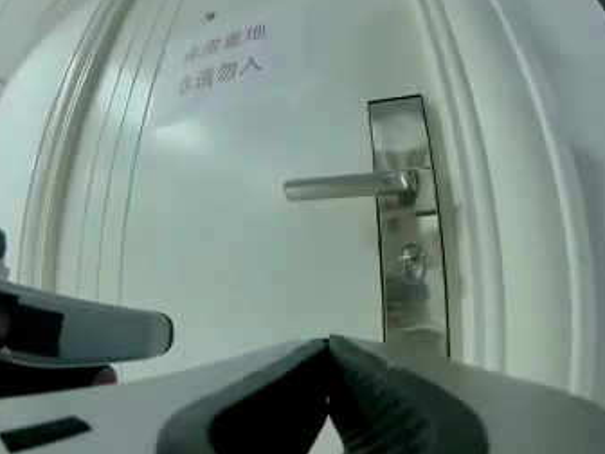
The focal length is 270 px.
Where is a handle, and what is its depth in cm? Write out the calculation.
Pixel: (391, 182)
Edge pixels: (283, 186), (416, 184)
Size in the image = √((416 − 283)² + (186 − 184)²) = 133 px
Physical size ≈ 12.9 cm
Depth = focal length × physical size ÷ size in the image = 270 × 12.9 ÷ 133 = 26.2 cm
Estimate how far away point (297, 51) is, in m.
0.391
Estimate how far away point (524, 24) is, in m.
0.261
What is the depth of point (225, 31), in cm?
44.9
